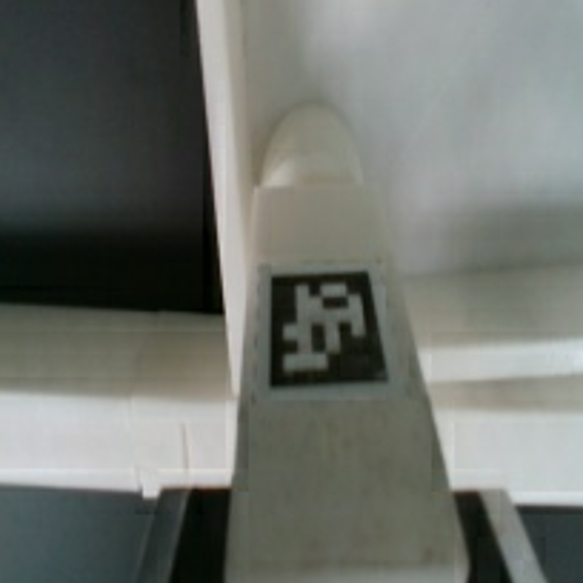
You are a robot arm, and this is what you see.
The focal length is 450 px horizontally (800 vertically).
(1) Compare point column 478, row 124 with point column 44, row 281: which one is closer to the camera?
Solution: Point column 478, row 124
(2) I want to know how far point column 407, row 255 is from the camera. Round it. Spell it out.
Solution: Six inches
(3) What's the depth to point column 461, row 398? Round it. Spell it out.
Solution: Five inches
(4) Give me the direct distance from point column 461, row 398 to point column 478, row 124. Round it. Spell it out.
Solution: Two inches
(5) What's the spatial distance between point column 201, row 124 and point column 407, row 255? Round it. Spell it out.
Solution: Three inches
(6) Please report the distance between the lens and point column 201, row 124. Round it. Spell it out.
Solution: Six inches
(7) How much distance separates the camera from point column 81, row 330? Round it. Spell it out.
Solution: Six inches
